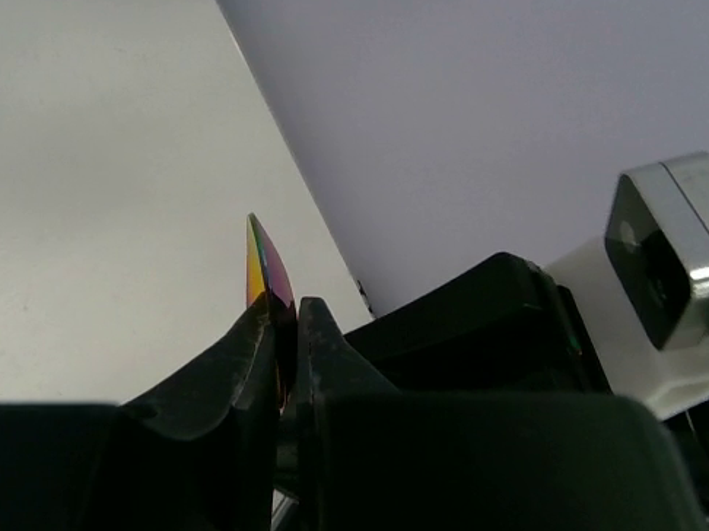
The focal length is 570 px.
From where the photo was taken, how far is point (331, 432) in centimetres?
4.1

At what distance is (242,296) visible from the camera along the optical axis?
1.907 ft

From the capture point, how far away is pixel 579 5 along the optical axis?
0.560 metres

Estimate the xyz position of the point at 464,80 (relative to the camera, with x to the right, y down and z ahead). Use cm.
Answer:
(12.2, -20.6, 63.7)

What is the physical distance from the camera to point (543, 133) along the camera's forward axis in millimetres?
631

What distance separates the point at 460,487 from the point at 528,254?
0.699 meters

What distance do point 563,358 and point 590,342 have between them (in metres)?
0.016

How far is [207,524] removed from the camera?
0.065 m

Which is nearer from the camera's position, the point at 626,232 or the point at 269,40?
the point at 626,232

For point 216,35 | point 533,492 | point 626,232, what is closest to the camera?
point 533,492

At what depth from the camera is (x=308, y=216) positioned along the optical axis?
27.76 inches

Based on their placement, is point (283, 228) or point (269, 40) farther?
point (269, 40)

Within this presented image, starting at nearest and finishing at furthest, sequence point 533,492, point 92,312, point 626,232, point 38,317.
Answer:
point 533,492 < point 626,232 < point 38,317 < point 92,312

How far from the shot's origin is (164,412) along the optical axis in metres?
0.072

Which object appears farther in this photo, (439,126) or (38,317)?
(439,126)

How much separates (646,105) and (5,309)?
1.979 ft

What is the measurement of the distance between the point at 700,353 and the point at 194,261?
0.450 m

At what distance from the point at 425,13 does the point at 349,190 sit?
0.240 m

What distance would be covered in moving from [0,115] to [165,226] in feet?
0.537

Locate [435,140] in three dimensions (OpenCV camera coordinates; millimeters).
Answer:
(95, -149, 681)

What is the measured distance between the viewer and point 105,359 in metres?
0.440

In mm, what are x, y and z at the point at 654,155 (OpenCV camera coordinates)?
(306, -113, 599)

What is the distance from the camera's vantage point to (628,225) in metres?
0.170
